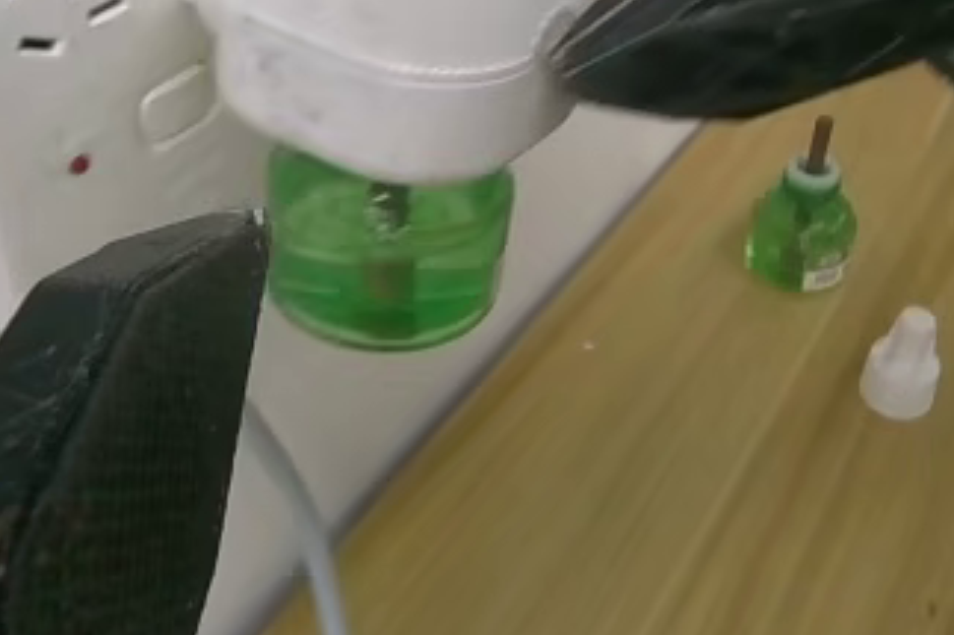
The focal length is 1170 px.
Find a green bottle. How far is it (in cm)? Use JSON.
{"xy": [801, 237], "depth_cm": 45.9}
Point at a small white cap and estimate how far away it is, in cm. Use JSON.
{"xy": [902, 370], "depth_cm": 42.6}
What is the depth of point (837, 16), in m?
0.167
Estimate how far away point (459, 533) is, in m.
0.393
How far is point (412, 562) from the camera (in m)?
0.383
